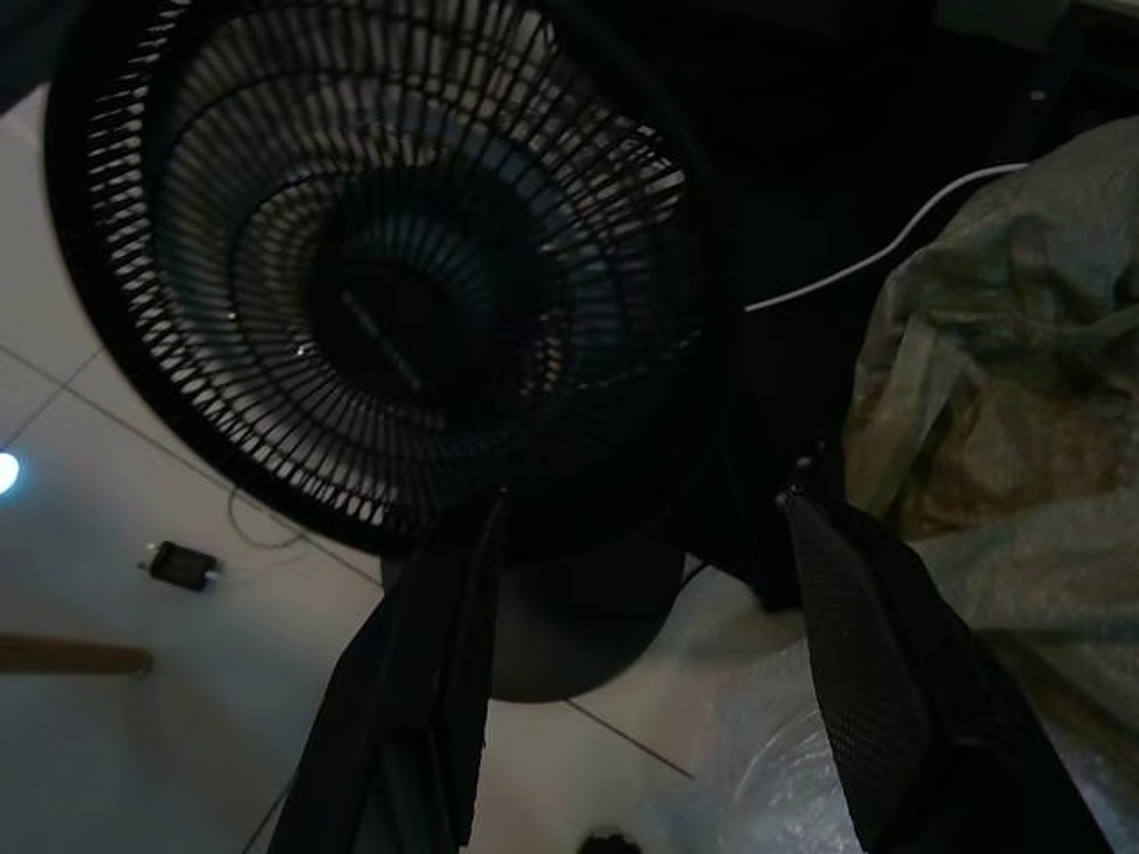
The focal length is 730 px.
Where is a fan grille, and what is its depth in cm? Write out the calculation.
Position in the image: (374, 244)
Edges: (73, 274), (700, 274)
Span in the image = 700 − 73 = 627 px
True span ≈ 29.4 cm
Distance from the camera = focal length × true span ÷ span in the image = 730 × 29.4 ÷ 627 = 34.2 cm
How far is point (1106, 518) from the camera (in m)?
0.378
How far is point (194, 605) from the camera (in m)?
0.762
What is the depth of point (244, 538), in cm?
77.8
